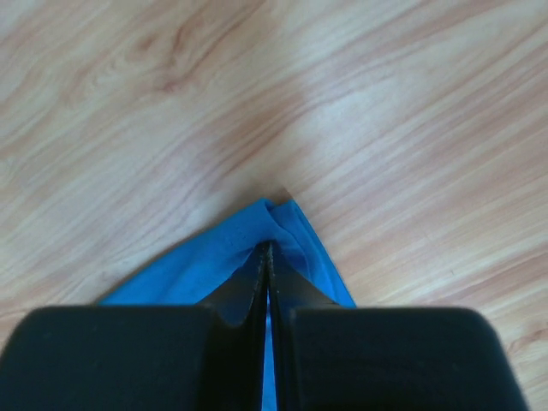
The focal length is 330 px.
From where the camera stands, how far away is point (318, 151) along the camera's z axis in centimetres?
13.2

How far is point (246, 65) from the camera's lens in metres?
0.117

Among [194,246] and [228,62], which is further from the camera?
[194,246]

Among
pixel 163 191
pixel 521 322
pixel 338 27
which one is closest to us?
pixel 338 27

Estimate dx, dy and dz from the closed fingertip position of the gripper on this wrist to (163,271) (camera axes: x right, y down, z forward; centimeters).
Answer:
(-4.8, 1.1, 0.5)

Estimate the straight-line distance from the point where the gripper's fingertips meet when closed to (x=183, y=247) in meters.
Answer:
0.038

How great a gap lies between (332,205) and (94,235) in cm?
10.6

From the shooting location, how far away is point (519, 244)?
156mm

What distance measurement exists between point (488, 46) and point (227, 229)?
12.0 centimetres

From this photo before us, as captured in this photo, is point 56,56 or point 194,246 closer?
point 56,56

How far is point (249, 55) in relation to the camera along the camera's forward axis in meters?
0.116

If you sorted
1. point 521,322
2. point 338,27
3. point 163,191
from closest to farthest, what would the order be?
1. point 338,27
2. point 163,191
3. point 521,322

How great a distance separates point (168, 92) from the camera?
0.121m

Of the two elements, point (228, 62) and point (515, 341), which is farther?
point (515, 341)

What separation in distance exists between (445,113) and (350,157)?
0.130 ft

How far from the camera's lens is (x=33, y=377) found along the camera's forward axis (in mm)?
30

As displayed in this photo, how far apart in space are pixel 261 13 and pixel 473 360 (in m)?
0.114

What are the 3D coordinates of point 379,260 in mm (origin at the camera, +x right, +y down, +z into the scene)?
(52, 27, 157)

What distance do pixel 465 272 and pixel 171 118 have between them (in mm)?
154

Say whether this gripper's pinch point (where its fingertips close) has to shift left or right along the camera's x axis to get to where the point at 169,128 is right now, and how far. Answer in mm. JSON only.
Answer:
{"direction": "left", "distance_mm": 38}

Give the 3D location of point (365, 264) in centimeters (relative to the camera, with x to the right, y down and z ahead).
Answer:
(4.5, 2.9, 15.8)

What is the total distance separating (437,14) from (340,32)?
3.4 centimetres

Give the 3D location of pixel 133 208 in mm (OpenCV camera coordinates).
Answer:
(-58, 2, 141)

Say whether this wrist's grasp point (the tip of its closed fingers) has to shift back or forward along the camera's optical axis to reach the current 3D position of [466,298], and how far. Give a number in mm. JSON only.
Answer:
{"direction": "forward", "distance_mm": 21}

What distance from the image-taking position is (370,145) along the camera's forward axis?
0.433 feet

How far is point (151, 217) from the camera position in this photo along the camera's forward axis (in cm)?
14.3

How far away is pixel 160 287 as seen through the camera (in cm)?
15.8
